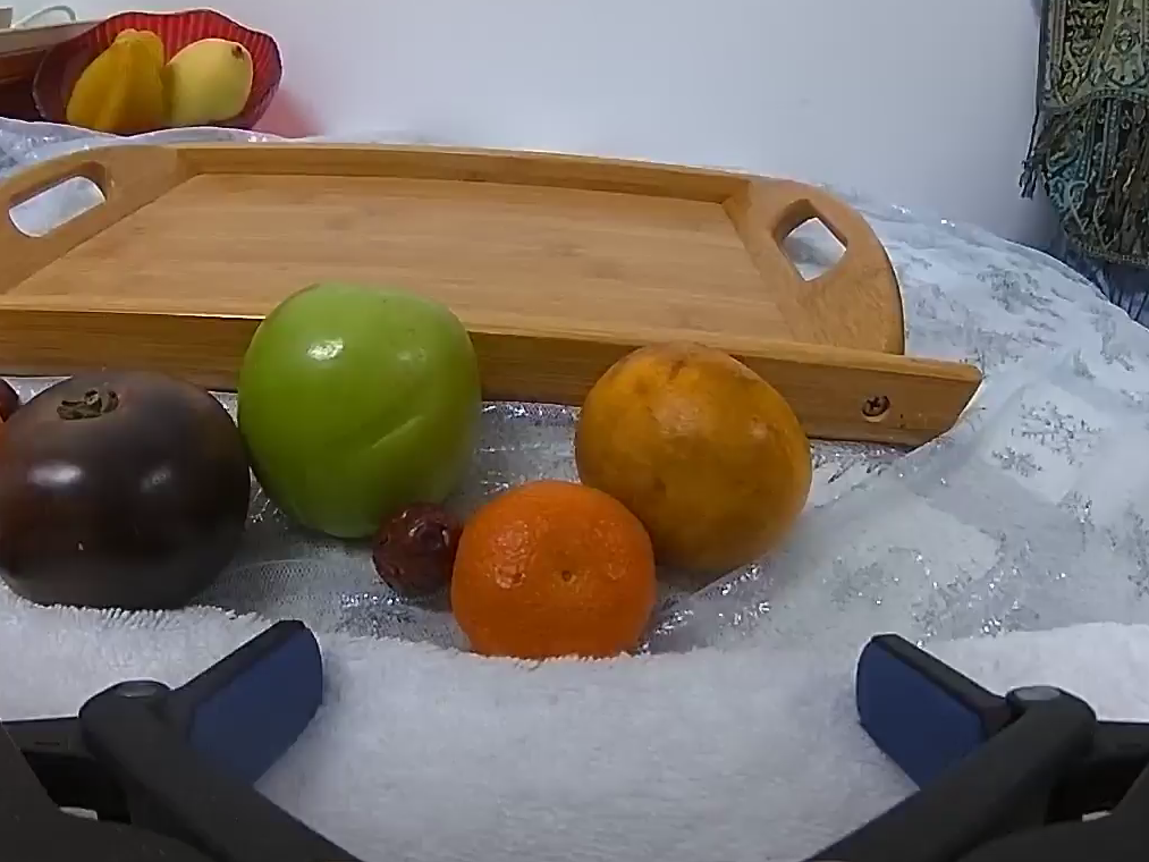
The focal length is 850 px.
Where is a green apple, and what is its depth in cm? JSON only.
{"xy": [360, 407], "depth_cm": 17.0}
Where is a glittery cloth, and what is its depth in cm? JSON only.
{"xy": [1106, 454], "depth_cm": 25.4}
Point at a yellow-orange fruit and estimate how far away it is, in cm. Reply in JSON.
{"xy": [694, 459], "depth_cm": 16.5}
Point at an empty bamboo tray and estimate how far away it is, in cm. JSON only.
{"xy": [415, 247], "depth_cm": 33.2}
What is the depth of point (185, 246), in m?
0.320
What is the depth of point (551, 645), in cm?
15.1
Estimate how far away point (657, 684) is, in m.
0.144
